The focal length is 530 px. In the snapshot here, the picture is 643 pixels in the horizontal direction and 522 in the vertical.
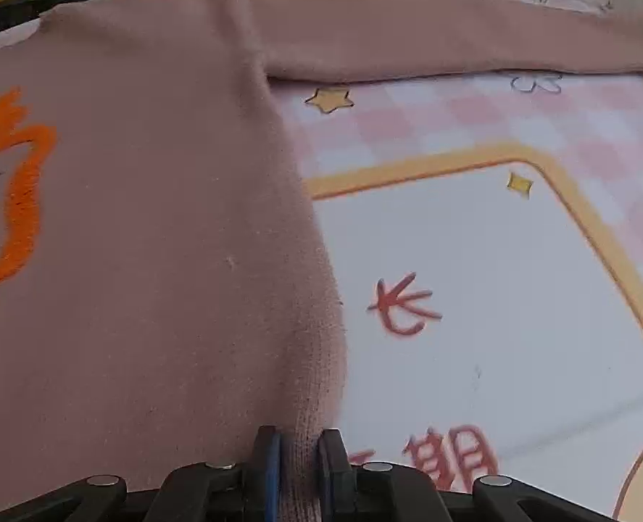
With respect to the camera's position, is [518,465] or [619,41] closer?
[518,465]

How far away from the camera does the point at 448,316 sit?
0.193 metres

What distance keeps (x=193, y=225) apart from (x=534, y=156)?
16.4 centimetres

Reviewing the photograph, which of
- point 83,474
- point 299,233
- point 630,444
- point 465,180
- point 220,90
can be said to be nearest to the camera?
point 83,474

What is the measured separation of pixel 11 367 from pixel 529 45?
1.079 ft

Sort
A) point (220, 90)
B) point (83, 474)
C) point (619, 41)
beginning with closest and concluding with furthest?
point (83, 474) < point (220, 90) < point (619, 41)

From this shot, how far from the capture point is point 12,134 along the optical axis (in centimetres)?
25.5

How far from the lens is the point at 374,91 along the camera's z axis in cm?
28.6

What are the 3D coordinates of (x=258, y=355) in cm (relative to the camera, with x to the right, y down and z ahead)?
(-1.9, 2.8, 16.0)

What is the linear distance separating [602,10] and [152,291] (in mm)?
410

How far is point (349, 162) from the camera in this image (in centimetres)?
24.8

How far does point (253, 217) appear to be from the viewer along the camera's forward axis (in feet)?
0.682

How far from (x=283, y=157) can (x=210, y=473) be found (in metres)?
0.169

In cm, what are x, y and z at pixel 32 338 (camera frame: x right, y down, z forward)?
(-10.2, 2.6, 17.0)

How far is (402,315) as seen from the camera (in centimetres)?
19.4

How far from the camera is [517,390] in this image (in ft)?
0.567

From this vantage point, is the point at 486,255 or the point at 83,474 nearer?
the point at 83,474

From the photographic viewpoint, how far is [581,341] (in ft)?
0.601

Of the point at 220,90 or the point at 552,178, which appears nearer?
the point at 552,178

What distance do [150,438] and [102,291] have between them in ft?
0.220

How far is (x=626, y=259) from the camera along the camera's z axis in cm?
20.7

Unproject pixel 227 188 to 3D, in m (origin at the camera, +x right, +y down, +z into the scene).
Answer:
(-0.040, -0.031, 0.227)

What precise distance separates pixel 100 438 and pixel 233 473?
0.231 feet
